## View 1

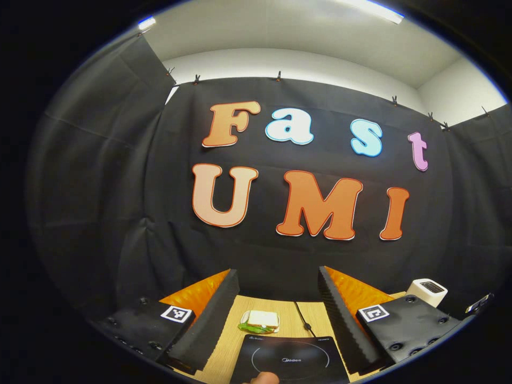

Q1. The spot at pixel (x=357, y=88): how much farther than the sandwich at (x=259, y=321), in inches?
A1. 19.4

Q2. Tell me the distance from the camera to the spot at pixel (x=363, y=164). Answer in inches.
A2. 25.7

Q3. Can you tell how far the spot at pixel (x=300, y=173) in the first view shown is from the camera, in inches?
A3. 26.7

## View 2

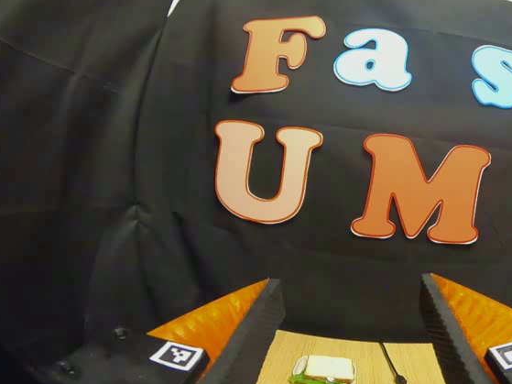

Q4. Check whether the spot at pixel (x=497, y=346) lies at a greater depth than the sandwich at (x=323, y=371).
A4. no

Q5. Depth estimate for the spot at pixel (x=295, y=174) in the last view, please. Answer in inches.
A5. 29.2

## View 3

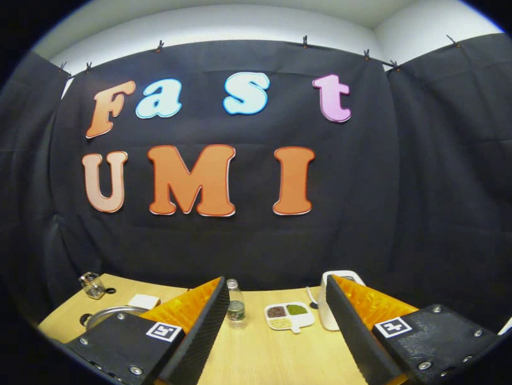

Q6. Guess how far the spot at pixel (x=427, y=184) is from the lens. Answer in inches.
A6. 25.9

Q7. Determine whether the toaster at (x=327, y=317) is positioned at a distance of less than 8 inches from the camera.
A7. no

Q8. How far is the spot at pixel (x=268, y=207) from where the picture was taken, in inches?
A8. 31.0

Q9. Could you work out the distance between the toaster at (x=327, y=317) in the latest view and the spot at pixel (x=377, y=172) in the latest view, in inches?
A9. 28.3

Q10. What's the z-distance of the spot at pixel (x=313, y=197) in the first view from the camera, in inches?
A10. 25.7

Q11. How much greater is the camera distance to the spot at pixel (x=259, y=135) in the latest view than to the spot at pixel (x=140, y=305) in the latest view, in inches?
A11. 10.2

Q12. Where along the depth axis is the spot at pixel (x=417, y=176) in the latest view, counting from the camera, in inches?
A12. 28.1

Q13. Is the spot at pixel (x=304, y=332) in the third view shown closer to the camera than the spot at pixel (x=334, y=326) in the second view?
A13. yes

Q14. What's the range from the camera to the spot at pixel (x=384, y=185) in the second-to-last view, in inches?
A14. 26.2

